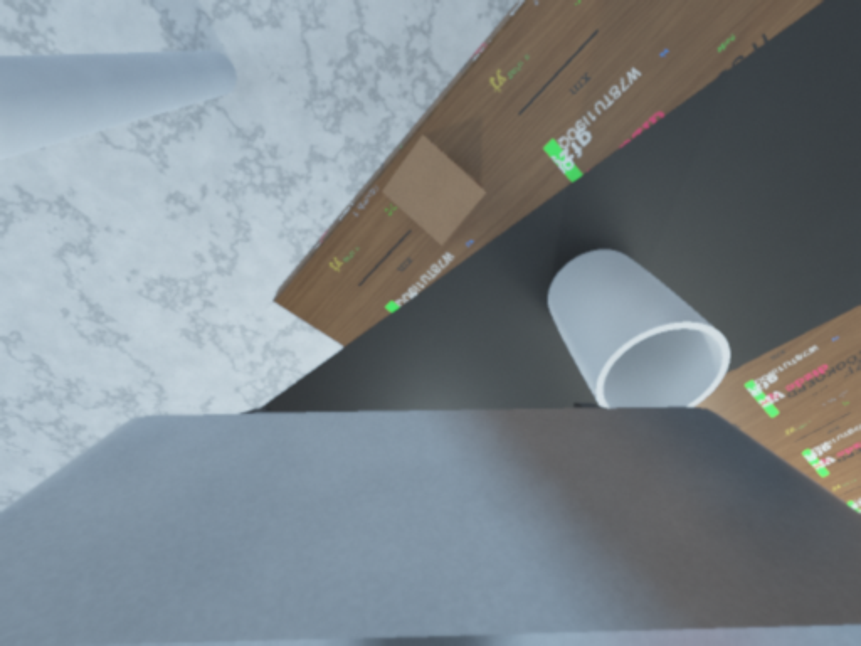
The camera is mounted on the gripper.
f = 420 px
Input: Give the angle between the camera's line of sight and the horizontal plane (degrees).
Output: 56 deg
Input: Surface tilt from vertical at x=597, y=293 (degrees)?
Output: 1 deg
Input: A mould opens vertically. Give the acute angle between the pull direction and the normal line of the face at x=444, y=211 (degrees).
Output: 22 deg
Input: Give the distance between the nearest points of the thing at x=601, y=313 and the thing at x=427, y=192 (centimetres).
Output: 10.5 centimetres
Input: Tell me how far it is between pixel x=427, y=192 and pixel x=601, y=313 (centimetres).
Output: 15.4 centimetres
